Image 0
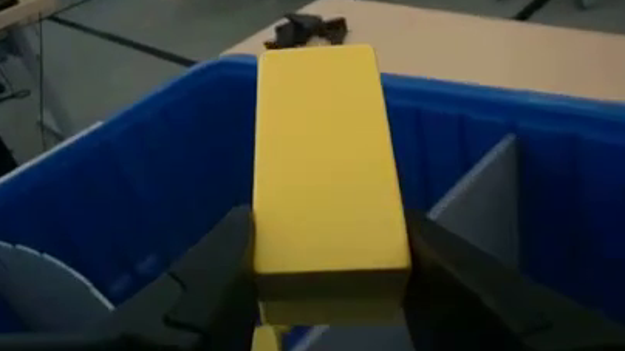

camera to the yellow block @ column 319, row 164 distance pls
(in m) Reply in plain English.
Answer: Roughly 0.1 metres from the viewpoint.
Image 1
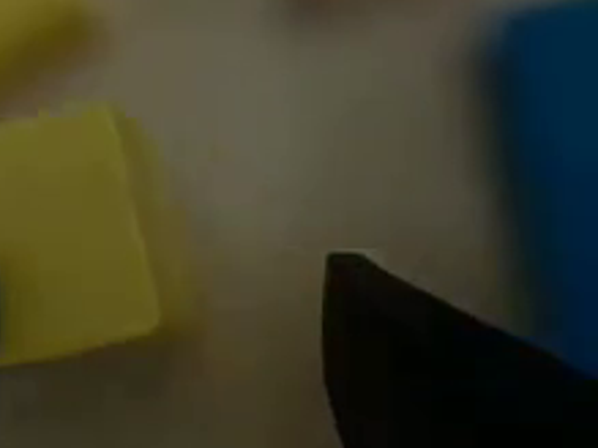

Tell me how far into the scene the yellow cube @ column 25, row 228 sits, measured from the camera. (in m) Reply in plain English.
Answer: The depth is 0.1 metres.
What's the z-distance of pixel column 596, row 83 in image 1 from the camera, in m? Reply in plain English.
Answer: Roughly 0.1 metres from the viewpoint.
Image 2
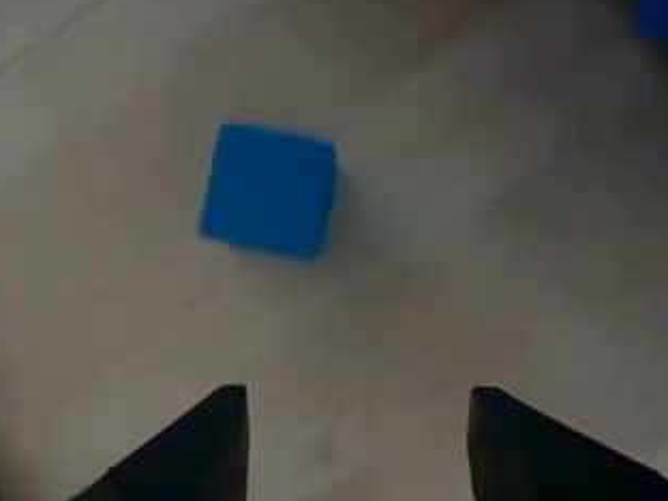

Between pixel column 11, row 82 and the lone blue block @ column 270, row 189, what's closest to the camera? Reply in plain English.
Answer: the lone blue block @ column 270, row 189
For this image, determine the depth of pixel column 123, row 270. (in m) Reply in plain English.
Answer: Estimated at 0.2 metres.
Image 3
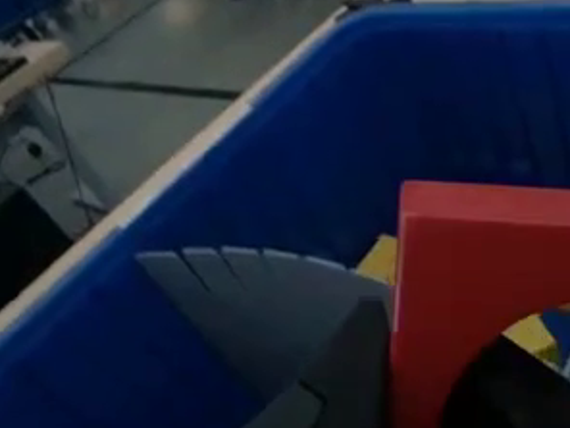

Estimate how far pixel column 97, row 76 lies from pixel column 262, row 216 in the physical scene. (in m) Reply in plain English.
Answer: Straight line: 3.8 metres.
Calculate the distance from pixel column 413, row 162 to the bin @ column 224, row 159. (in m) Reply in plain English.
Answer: It's about 0.2 metres.
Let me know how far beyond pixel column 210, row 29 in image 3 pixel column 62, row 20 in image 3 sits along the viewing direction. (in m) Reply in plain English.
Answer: 1.3 metres farther.
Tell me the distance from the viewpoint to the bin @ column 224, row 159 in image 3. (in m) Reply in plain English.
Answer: Somewhere near 0.4 metres.
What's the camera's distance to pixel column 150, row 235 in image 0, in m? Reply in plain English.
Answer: It's about 0.5 metres away.
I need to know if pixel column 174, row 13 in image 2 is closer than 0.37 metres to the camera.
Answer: Yes
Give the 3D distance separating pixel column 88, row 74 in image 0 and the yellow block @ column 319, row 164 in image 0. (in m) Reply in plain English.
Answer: Just about 3.0 metres.
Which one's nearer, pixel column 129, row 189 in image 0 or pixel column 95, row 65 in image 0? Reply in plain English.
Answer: Pixel column 129, row 189 in image 0 is closer.
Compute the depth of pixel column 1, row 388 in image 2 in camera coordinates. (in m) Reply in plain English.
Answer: Its depth is about 0.2 metres.
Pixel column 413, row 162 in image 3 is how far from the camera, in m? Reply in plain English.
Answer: Around 0.5 metres.
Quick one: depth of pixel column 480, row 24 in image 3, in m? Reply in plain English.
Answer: Maybe 0.4 metres.
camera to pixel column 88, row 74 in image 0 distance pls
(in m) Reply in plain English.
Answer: 2.8 metres or so.
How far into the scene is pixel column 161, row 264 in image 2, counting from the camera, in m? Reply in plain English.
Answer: It's roughly 0.2 metres from the lens.
